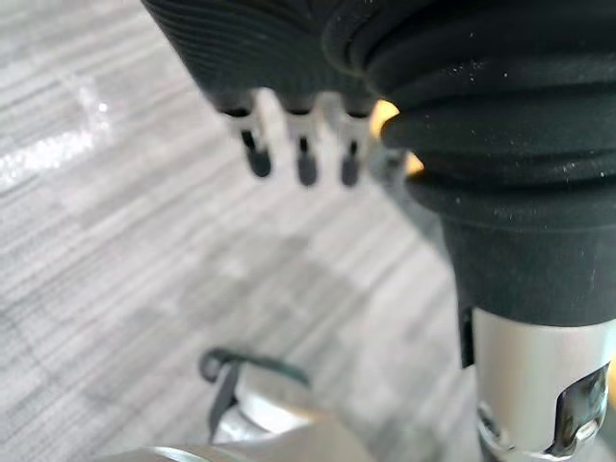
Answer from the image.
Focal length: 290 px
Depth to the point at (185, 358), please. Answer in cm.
I'd say 45.8 cm.
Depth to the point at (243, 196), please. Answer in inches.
It's roughly 21.8 in from the lens.
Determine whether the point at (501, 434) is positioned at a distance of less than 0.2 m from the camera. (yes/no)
yes
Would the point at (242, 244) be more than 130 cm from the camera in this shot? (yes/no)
no
